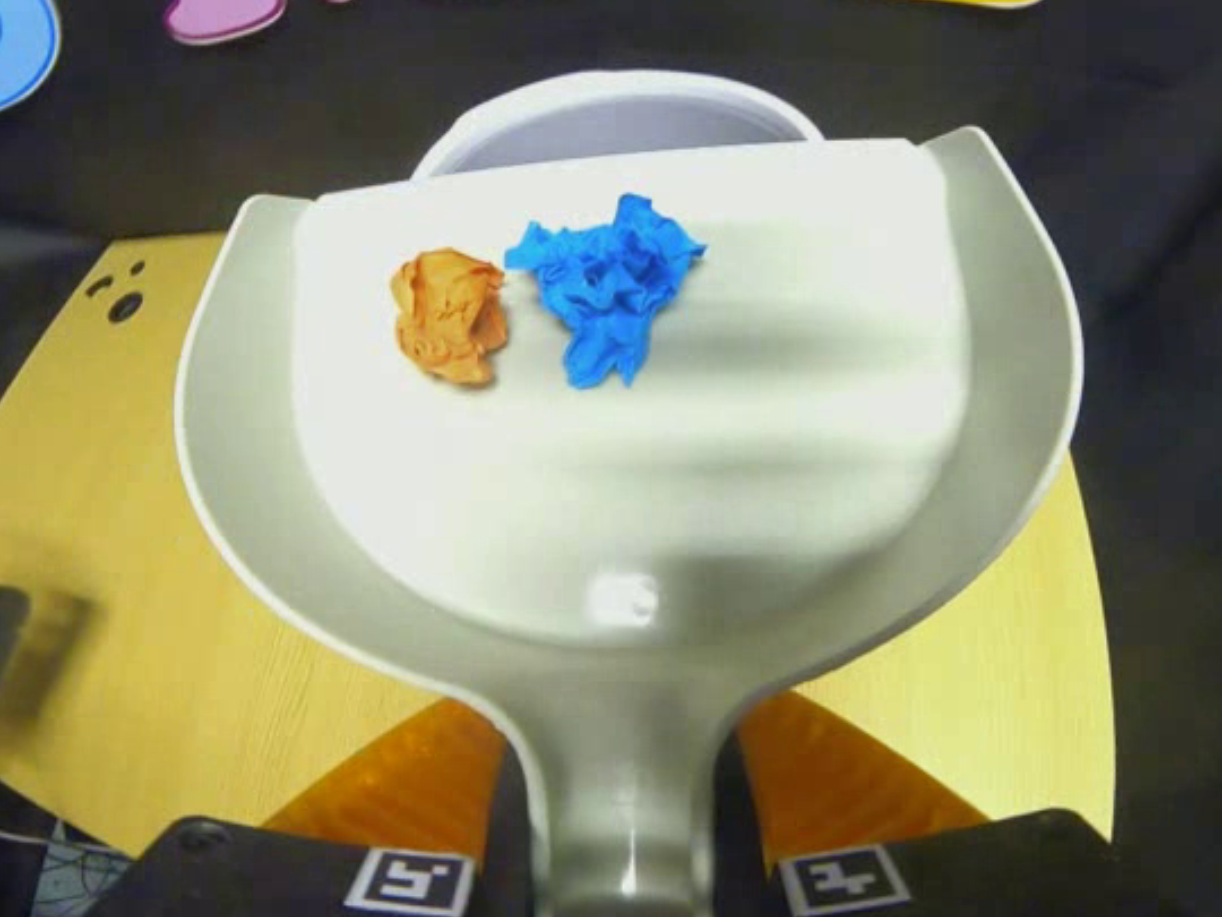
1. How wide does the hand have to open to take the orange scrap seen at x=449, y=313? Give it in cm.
Side to side, the width of the orange scrap seen at x=449, y=313 is about 2.7cm.
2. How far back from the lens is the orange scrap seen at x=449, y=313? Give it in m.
The distance between the lens and the orange scrap seen at x=449, y=313 is 0.165m.
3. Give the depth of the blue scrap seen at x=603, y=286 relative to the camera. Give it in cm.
The range from the camera to the blue scrap seen at x=603, y=286 is 16.8cm.
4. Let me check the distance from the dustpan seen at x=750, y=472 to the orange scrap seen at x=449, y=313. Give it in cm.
A straight line from the dustpan seen at x=750, y=472 to the orange scrap seen at x=449, y=313 would be 8.0cm long.
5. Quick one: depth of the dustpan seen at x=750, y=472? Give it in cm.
In camera coordinates, the dustpan seen at x=750, y=472 has a depth of 15.4cm.
